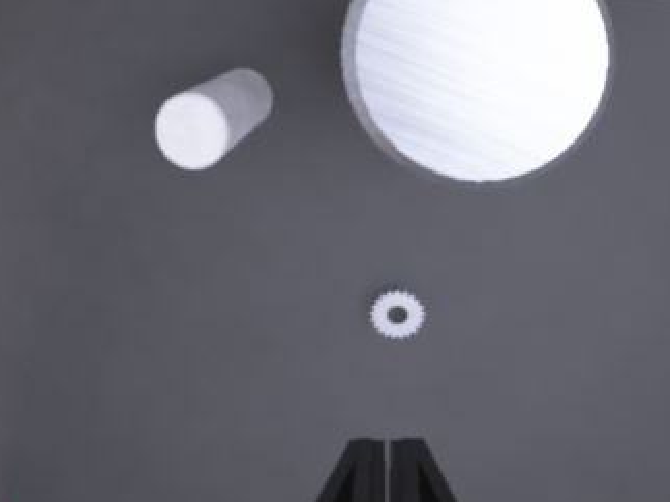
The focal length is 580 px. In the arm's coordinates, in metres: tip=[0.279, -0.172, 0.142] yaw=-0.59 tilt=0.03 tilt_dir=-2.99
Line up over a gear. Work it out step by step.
Gear: at (391, 300)
Going straight down, the gripper lands at: (399, 162)
Gap right in the image ~ -0.005 m
Gap up in the image ~ -0.068 m
Image right, in the arm's axes = (cos(yaw), sin(yaw)) = (cos(-0.59), sin(-0.59)) = (0.831, -0.556)
Image up, in the arm's axes = (-sin(yaw), cos(yaw)) = (0.556, 0.831)
Move = gap right * image right + gap up * image up = -0.005 * (0.831, -0.556) + (-0.068) * (0.556, 0.831) = (-0.042, -0.054) m
Goal = tip + move = (0.279, -0.172) + (-0.042, -0.054) = (0.237, -0.226) m
Distance to move = sqrt((-0.042)**2 + (-0.054)**2) = 0.068 m
Lined up before moving (within 0.02 m)? 0.068 >= 0.02, so no
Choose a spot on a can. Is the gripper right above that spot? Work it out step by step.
Can: at (478, 54)
Going straight down, the gripper lands at: (399, 162)
Gap right in the image ~ 0.023 m
Gap up in the image ~ 0.060 m
Image right, in the arm's axes = (cos(yaw), sin(yaw)) = (cos(-0.59), sin(-0.59)) = (0.831, -0.556)
Image up, in the arm's axes = (-sin(yaw), cos(yaw)) = (0.556, 0.831)
Move = gap right * image right + gap up * image up = 0.023 * (0.831, -0.556) + 0.060 * (0.556, 0.831) = (0.052, 0.037) m
Goal = tip + move = (0.279, -0.172) + (0.052, 0.037) = (0.331, -0.135) m
Distance to move = sqrt(0.052**2 + 0.037**2) = 0.064 m
Lined up (within 0.02 m)? 0.064 >= 0.02, so no
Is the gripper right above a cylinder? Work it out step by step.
Cylinder: at (211, 118)
Going straight down, the gripper lands at: (399, 162)
Gap right in the image ~ -0.062 m
Gap up in the image ~ 0.038 m
Image right, in the arm's axes = (cos(yaw), sin(yaw)) = (cos(-0.59), sin(-0.59)) = (0.831, -0.556)
Image up, in the arm's axes = (-sin(yaw), cos(yaw)) = (0.556, 0.831)
Move = gap right * image right + gap up * image up = -0.062 * (0.831, -0.556) + 0.038 * (0.556, 0.831) = (-0.030, 0.066) m
Goal = tip + move = (0.279, -0.172) + (-0.030, 0.066) = (0.249, -0.106) m
Distance to move = sqrt((-0.030)**2 + 0.066**2) = 0.072 m
Lined up (within 0.02 m)? 0.072 >= 0.02, so no
